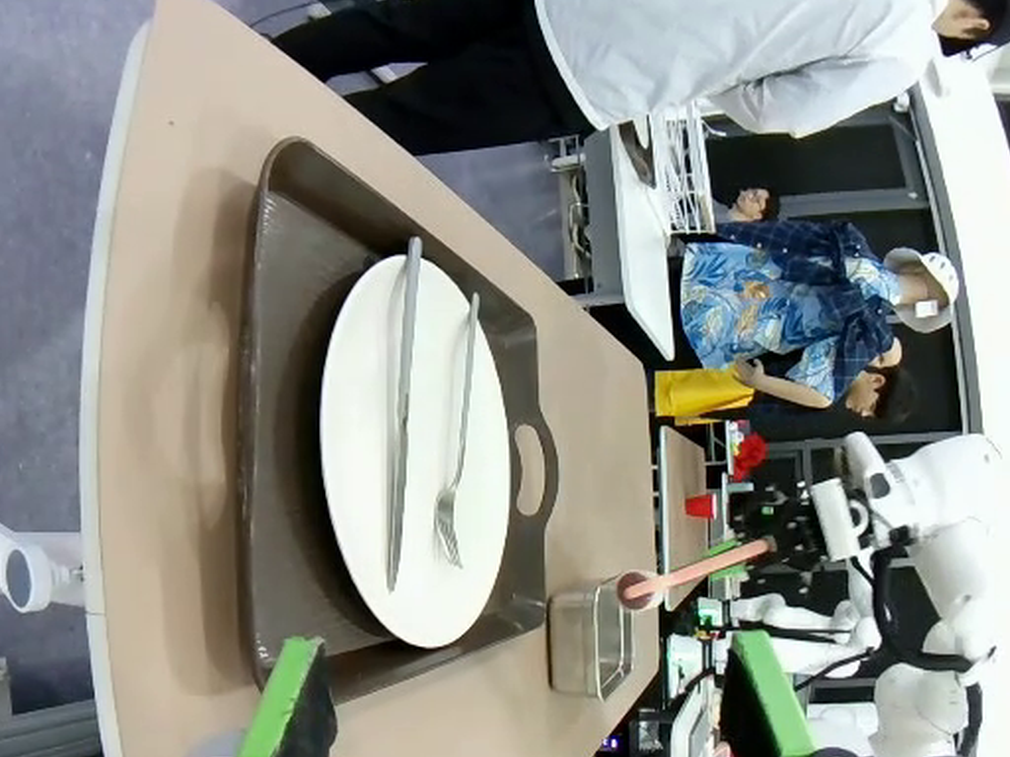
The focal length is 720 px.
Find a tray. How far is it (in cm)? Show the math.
Location: (320, 227)
Edges: (395, 208), (400, 681)
Size in the image = √((400 − 395)² + (681 − 208)²) = 473 px
Physical size ≈ 28.5 cm
Distance from the camera = focal length × physical size / size in the image = 720 × 28.5 / 473 = 43.4 cm
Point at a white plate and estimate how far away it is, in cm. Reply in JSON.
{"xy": [434, 602], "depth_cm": 46.4}
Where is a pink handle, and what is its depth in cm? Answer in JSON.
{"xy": [742, 552], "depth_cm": 73.7}
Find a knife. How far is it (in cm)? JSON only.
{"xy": [413, 247], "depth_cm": 44.1}
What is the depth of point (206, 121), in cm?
30.5
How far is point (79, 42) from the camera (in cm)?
101.8
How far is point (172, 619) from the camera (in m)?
0.280
